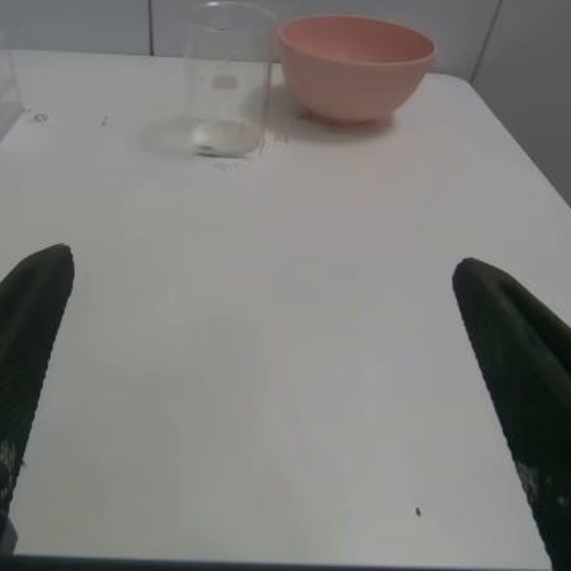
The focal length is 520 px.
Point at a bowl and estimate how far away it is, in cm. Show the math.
Position in the image: (367, 84)
Edge pixels: (283, 69), (427, 69)
Span in the image = 427 - 283 = 144 px
Physical span: about 12.6 cm
Distance = focal length * physical span / span in the image = 520 * 12.6 / 144 = 45.5 cm
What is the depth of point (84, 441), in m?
0.241
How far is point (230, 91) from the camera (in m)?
0.421
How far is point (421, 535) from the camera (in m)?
0.214
